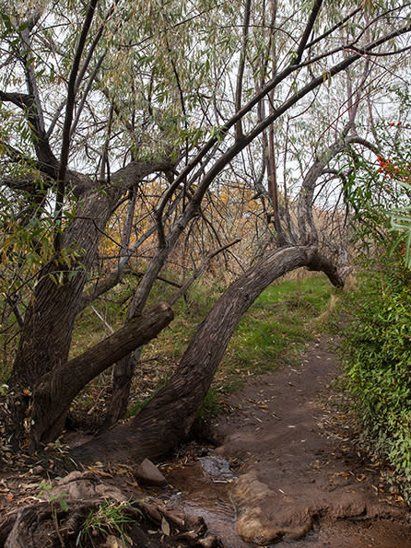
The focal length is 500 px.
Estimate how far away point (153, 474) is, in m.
4.066
